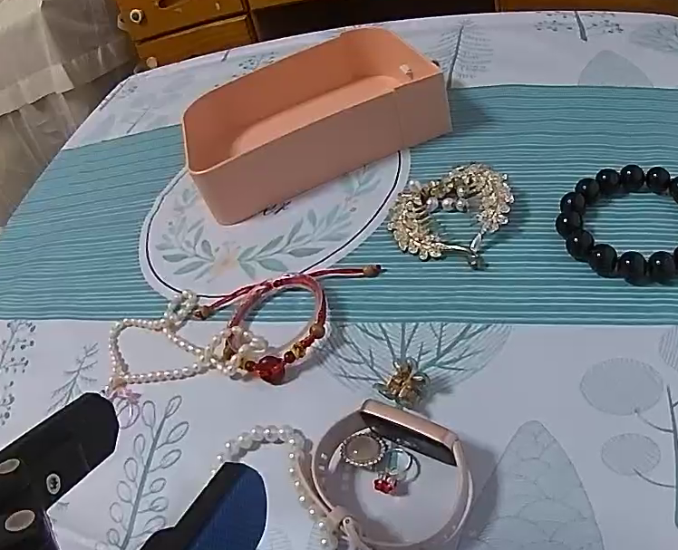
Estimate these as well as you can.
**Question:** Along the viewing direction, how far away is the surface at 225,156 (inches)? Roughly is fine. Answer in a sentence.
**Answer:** Looking through the camera, the surface at 225,156 is about 17 in away.

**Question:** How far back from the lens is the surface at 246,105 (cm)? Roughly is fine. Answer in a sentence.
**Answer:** The camera sees the surface at 246,105 at a depth of 45 cm.

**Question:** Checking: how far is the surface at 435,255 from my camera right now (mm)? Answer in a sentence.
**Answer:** The camera sees the surface at 435,255 at a depth of 297 mm.

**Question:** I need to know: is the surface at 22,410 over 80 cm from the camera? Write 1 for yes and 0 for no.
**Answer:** 0

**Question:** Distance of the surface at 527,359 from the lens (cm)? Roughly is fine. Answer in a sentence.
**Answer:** From the lens, the surface at 527,359 is about 24 cm away.

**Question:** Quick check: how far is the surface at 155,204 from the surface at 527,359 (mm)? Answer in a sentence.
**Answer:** The Euclidean distance from the surface at 155,204 to the surface at 527,359 measures 315 mm.

